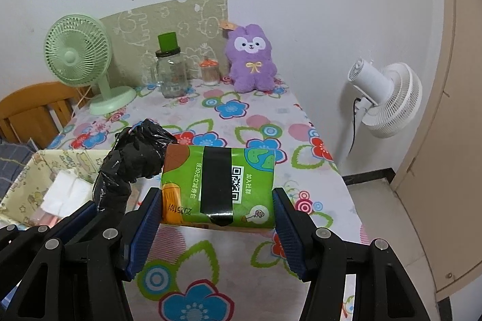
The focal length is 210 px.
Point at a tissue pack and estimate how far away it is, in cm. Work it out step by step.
Location: (218, 186)
Opposite edges: (161, 184), (271, 189)
Span in pixels = √((271 - 161)² + (189 - 184)²) = 110 px
Actual span ≈ 6.4 cm
Depth = focal length · actual span / span in pixels = 210 · 6.4 / 110 = 12.2 cm
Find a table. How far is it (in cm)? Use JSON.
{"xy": [239, 249], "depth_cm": 24.3}
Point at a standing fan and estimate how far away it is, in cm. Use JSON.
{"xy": [385, 99], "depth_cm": 52.3}
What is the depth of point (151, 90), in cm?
68.0
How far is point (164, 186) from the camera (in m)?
0.119
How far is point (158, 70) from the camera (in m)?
0.557
